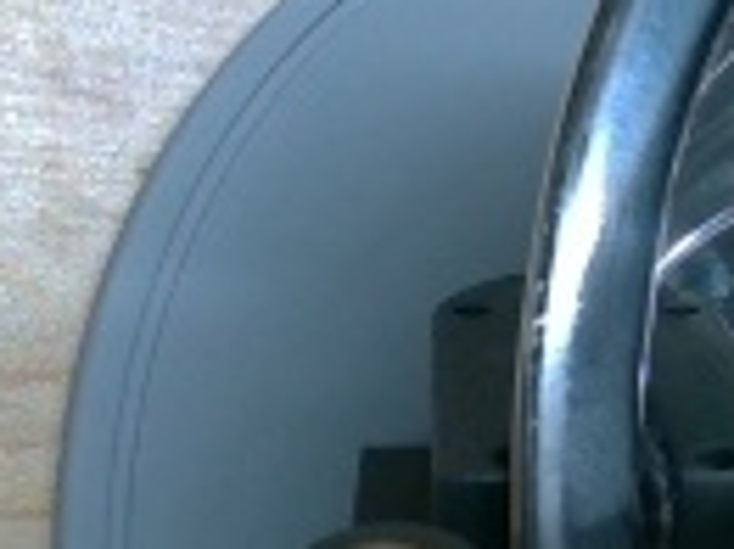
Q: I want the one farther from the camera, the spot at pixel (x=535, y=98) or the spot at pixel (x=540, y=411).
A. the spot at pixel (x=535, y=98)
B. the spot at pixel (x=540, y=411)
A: A.
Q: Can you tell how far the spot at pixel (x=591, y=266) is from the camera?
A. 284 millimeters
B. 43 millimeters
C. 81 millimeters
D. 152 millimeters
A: C.
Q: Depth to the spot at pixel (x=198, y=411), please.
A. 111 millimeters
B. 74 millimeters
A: A.
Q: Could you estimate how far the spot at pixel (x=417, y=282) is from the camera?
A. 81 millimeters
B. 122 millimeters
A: B.
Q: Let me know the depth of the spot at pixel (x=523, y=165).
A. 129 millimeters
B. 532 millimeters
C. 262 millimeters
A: A.
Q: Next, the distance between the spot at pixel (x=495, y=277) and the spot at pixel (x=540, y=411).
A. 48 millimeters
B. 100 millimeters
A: A.
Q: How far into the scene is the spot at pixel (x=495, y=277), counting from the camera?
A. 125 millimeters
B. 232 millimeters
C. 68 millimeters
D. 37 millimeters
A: A.
